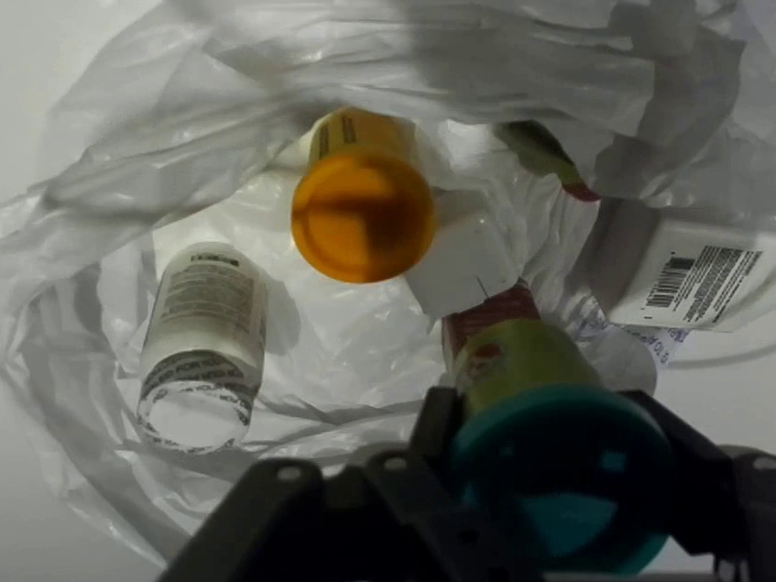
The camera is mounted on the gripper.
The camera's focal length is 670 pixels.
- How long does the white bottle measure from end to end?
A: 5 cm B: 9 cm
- B
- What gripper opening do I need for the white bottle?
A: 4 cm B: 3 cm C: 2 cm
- A
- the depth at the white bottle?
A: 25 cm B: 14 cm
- A
